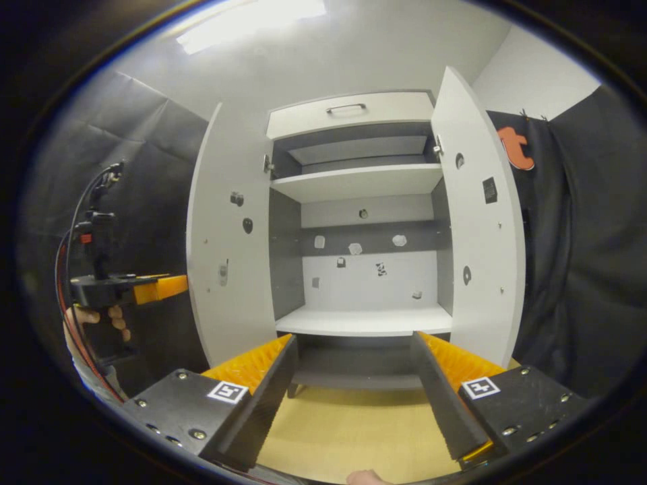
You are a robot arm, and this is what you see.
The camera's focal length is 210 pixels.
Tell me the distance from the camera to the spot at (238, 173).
Approximately 35.1 cm
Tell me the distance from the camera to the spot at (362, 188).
Approximately 54.4 cm
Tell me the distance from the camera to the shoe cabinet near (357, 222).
Approximately 63.7 cm
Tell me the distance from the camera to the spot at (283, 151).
Approximately 52.6 cm
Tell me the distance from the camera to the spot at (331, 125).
Approximately 40.8 cm
